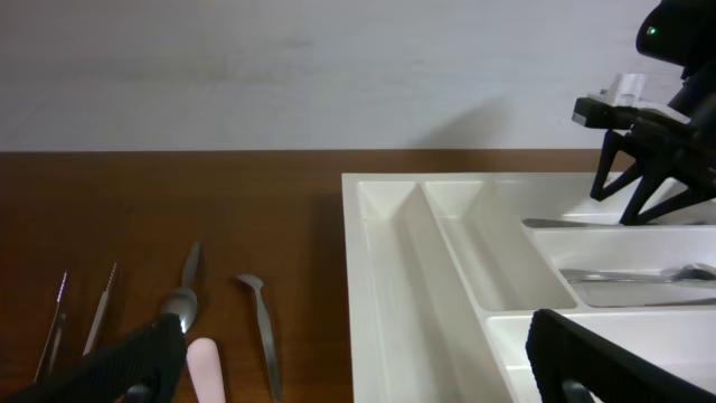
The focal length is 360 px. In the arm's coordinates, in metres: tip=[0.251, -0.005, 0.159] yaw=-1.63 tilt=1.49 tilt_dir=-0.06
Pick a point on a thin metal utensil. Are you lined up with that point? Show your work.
Thin metal utensil: at (252, 280)
Going straight down, the gripper lands: below the picture
Offset right in the picture ≈ -0.096 m
Offset up in the picture ≈ 0.194 m
Picture right, in the arm's axes = (cos(yaw), sin(yaw)) = (cos(-1.63), sin(-1.63)) = (-0.059, -0.998)
Picture up, in the arm's axes = (-sin(yaw), cos(yaw)) = (0.998, -0.059)
Move = offset right × picture right + offset up × picture up = -0.096 × (-0.059, -0.998) + 0.194 × (0.998, -0.059) = (0.199, 0.084) m
Target = tip + move = (0.251, -0.005) + (0.199, 0.084) = (0.450, 0.079) m
Distance to move = √(0.199² + 0.084²) = 0.216 m
Lined up (within 0.02 m)? 0.216 ≥ 0.02, so no
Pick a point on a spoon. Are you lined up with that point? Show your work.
Spoon: at (180, 303)
Going straight down, the gripper lands: below the picture
Offset right in the picture ≈ -0.145 m
Offset up in the picture ≈ 0.155 m
Picture right, in the arm's axes = (cos(yaw), sin(yaw)) = (cos(-1.63), sin(-1.63)) = (-0.059, -0.998)
Picture up, in the arm's axes = (-sin(yaw), cos(yaw)) = (0.998, -0.059)
Move = offset right × picture right + offset up × picture up = -0.145 × (-0.059, -0.998) + 0.155 × (0.998, -0.059) = (0.163, 0.136) m
Target = tip + move = (0.251, -0.005) + (0.163, 0.136) = (0.414, 0.131) m
Distance to move = √(0.163² + 0.136²) = 0.212 m
Lined up (within 0.02 m)? 0.212 ≥ 0.02, so no
